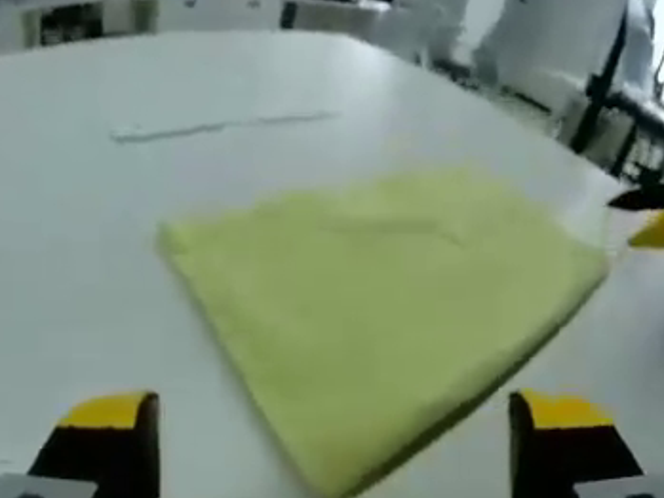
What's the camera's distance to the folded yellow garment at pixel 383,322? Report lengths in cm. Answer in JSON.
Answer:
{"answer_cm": 25.8}
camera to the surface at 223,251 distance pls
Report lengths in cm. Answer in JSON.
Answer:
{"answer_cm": 27.9}
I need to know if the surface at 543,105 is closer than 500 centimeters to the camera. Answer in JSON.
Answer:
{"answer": true}
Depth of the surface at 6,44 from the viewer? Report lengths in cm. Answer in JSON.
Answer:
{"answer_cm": 130.0}
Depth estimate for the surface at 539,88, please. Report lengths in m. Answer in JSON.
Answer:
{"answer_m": 3.961}
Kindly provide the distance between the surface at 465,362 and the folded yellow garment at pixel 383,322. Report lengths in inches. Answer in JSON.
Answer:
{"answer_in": 2.3}
